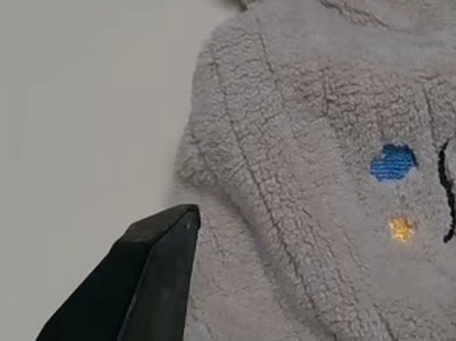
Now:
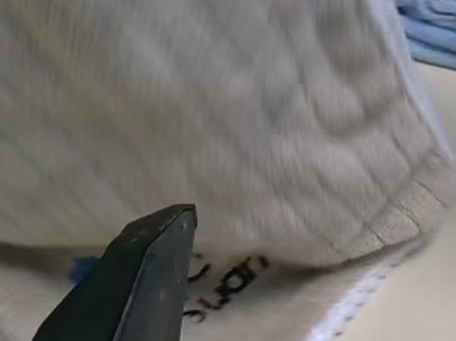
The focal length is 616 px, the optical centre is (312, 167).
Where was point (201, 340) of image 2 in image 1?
out of view
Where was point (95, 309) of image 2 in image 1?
on the gripper
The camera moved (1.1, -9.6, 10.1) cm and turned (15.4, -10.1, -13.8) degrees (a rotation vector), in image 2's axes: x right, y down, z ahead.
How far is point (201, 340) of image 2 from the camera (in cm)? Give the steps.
Match in image 1: out of view, so can't triangulate
Estimated depth ≈ 22.0 cm
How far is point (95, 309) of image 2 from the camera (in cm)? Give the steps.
Match in image 1: it moves with the camera, so can't triangulate
Estimated depth ≈ 8.6 cm
